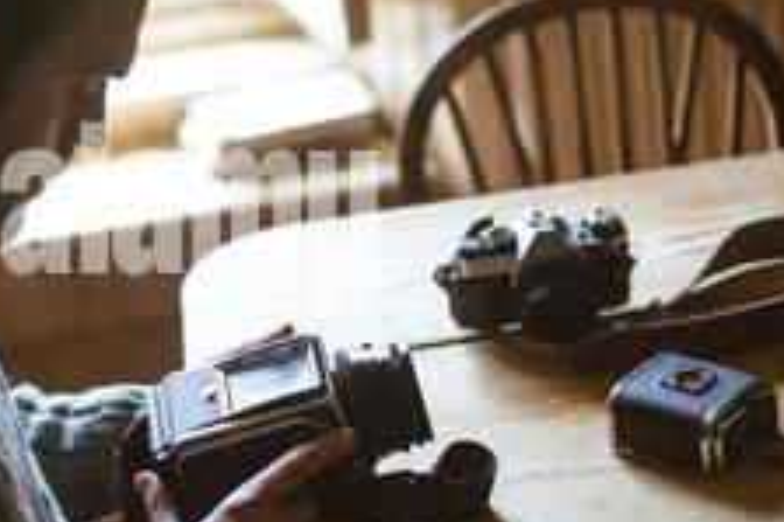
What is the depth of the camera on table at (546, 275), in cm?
127.2
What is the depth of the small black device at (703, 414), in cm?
106.1
